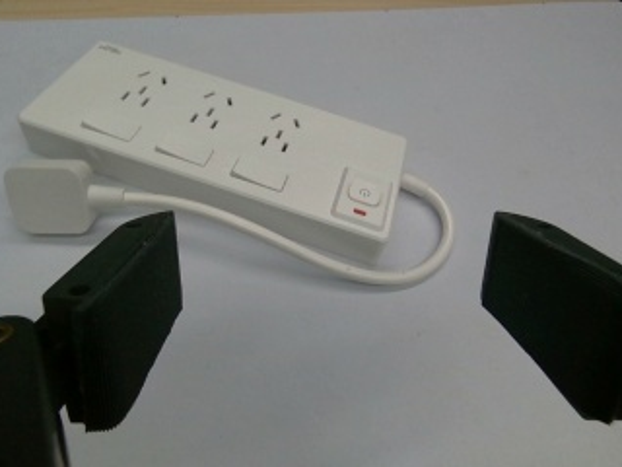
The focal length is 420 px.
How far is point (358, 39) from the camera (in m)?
0.366
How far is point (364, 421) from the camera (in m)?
0.189
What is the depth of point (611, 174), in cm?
31.8
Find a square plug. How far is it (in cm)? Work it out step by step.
Position in the image: (49, 197)
Edge pixels: (8, 197), (86, 197)
Size in pixels = 86 − 8 = 78 px
True size ≈ 3.5 cm
Depth = focal length × true size / size in pixels = 420 × 3.5 / 78 = 18.8 cm
